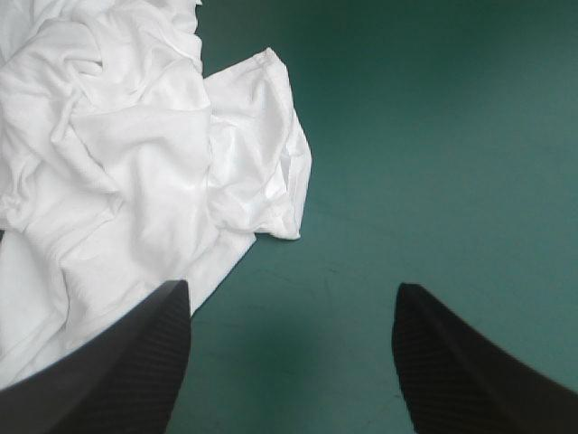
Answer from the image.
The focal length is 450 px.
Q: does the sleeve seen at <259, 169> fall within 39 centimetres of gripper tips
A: Yes
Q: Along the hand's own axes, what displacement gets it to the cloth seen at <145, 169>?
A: Left by 10.3 centimetres, down by 2.2 centimetres, forward by 20.1 centimetres
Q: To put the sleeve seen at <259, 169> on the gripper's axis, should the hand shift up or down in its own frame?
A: Down
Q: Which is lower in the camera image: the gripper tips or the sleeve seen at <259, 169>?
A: The gripper tips
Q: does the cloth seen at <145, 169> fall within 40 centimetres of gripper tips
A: Yes
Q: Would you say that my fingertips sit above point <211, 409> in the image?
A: Yes
